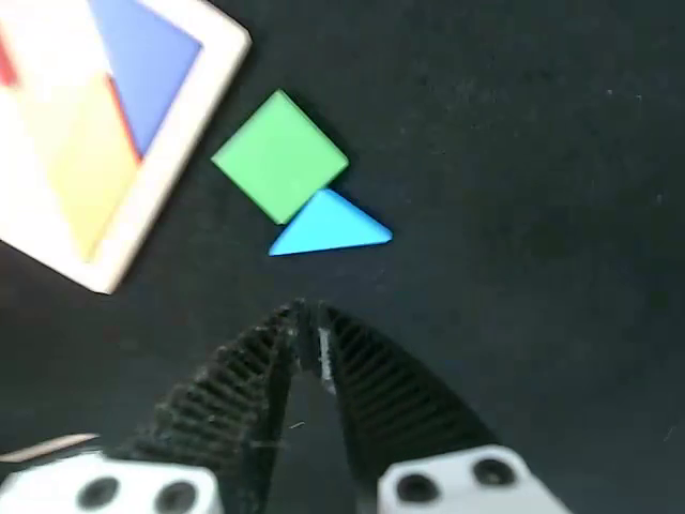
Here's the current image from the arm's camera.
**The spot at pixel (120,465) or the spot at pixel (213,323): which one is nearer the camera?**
The spot at pixel (120,465) and the spot at pixel (213,323) differ in depth, and the closer of them is the spot at pixel (120,465).

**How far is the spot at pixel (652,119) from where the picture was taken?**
Relative to the camera, the spot at pixel (652,119) sits at a depth of 182 mm.

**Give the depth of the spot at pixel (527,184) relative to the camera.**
The distance from the camera to the spot at pixel (527,184) comes out to 192 mm.

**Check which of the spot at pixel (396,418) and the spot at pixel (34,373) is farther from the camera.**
Of the two, the spot at pixel (396,418) and the spot at pixel (34,373), the farther is the spot at pixel (34,373).

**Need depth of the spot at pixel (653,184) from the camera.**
The camera depth at the spot at pixel (653,184) is 192 mm.

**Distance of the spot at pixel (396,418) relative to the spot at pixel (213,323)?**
The estimated distance from the spot at pixel (396,418) to the spot at pixel (213,323) is 147 mm.

